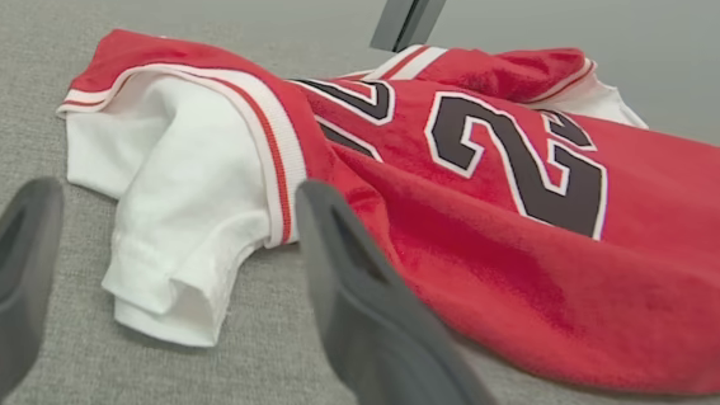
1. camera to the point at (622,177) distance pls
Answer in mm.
Around 304 mm.
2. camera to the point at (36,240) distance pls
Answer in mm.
Estimated at 79 mm.
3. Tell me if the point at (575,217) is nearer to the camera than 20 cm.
no
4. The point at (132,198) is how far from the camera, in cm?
The camera is 18.8 cm from the point at (132,198).
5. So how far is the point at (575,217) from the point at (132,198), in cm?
That's roughly 18.2 cm.
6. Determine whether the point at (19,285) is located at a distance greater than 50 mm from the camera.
yes
